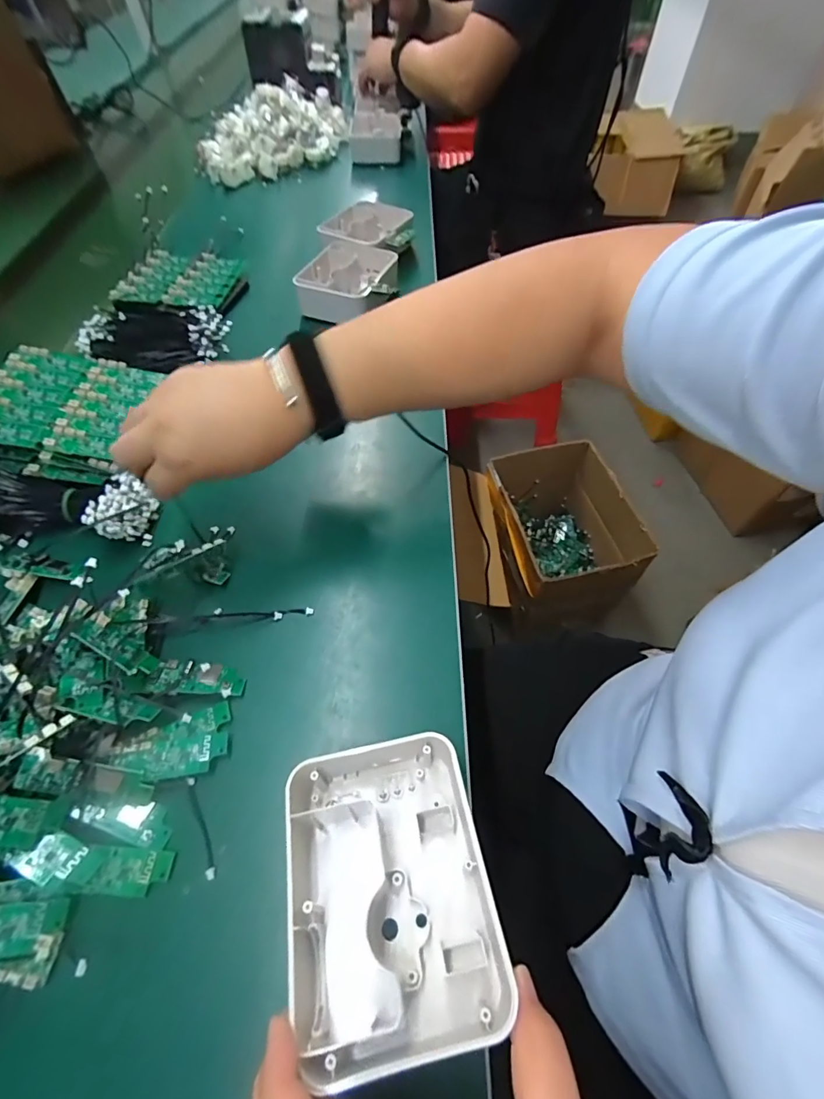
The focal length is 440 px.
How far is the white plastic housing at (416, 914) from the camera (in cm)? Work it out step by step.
Endpoints: (340, 751), (419, 1067)
Actual size ≈ 17.3 cm
Size in the image = √((419 − 340)² + (1067 − 751)²) = 326 px
Distance = focal length × actual size / size in the image = 440 × 17.3 / 326 = 23.3 cm
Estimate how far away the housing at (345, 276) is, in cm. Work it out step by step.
Endpoints: (292, 282), (397, 282)
Actual size ≈ 13.9 cm
Size in the image = 397 − 292 = 105 px
Distance = focal length × actual size / size in the image = 440 × 13.9 / 105 = 58.2 cm
